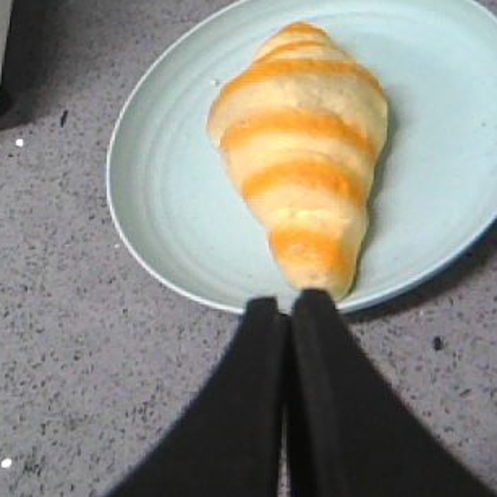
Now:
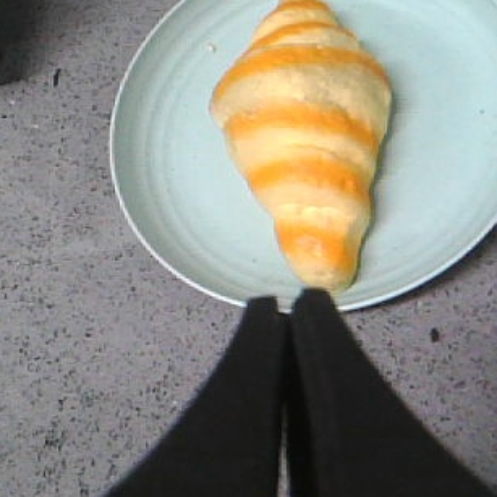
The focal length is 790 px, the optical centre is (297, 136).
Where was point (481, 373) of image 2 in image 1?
[488, 380]
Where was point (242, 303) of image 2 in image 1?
[239, 309]
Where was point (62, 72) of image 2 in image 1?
[69, 113]
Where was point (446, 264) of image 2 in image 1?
[446, 264]
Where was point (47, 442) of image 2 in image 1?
[26, 468]
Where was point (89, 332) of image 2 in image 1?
[78, 355]
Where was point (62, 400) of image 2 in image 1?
[45, 424]
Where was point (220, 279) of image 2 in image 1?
[216, 293]
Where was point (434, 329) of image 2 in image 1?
[437, 337]
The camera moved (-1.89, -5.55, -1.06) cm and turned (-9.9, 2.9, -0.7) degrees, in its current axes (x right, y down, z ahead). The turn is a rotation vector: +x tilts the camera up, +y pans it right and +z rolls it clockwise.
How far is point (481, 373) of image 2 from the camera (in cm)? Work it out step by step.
Same point in image 1: (488, 380)
Lens distortion: small
Corrected for the turn = (488, 380) rotated by (9.9, -2.9, 0.7) degrees = (438, 237)
Parallax in y = 237 - 373 = -136 px
Pixels from centre = 237 - 136 = 101 px
Depth = (focal length * move down - pixels from centre * move ahead) / parallax = (790 * (-5.55) - 101 * (-1.06)) / (-136) = (-4384.5 - (-107.06)) / (-136) = -4277.44 / (-136) = 31.5 cm
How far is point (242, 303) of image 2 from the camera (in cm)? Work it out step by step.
Same point in image 1: (239, 309)
Lens distortion: small
Corrected for the turn = (239, 309) rotated by (9.9, -2.9, 0.7) degrees = (199, 169)
Parallax in y = 169 - 303 = -134 px
Pixels from centre = 169 - 136 = 33 px
Depth = (focal length * move down - pixels from centre * move ahead) / parallax = (790 * (-5.55) - 33 * (-1.06)) / (-134) = (-4384.5 - (-34.98)) / (-134) = -4349.52 / (-134) = 32.5 cm
